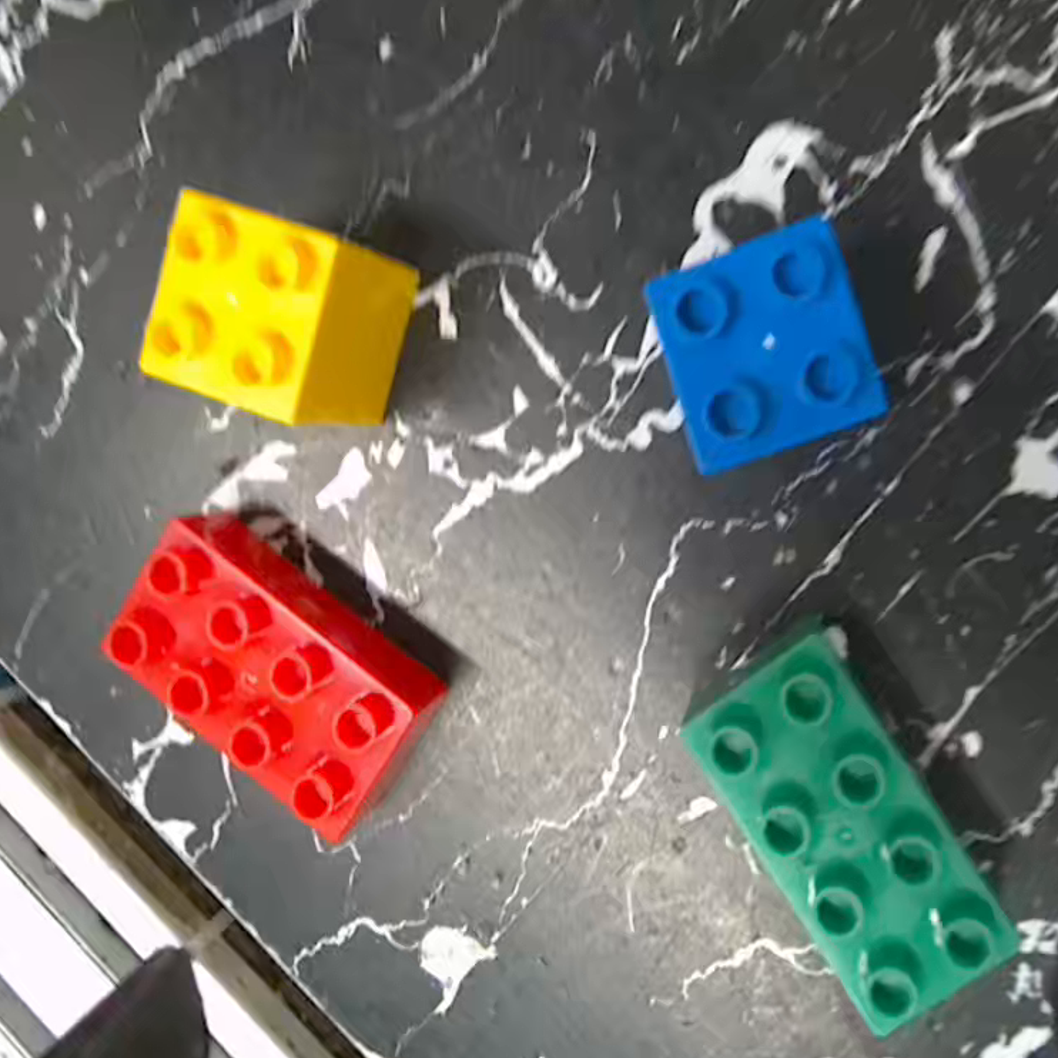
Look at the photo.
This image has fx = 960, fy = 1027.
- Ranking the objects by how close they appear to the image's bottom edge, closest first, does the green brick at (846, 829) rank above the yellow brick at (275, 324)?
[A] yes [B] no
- A
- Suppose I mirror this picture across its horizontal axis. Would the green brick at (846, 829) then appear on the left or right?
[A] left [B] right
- B
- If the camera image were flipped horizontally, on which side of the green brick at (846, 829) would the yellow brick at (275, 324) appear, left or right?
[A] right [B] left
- A
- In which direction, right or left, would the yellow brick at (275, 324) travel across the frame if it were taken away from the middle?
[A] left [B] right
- A
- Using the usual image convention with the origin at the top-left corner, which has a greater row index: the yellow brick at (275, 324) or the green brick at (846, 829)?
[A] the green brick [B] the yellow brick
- A
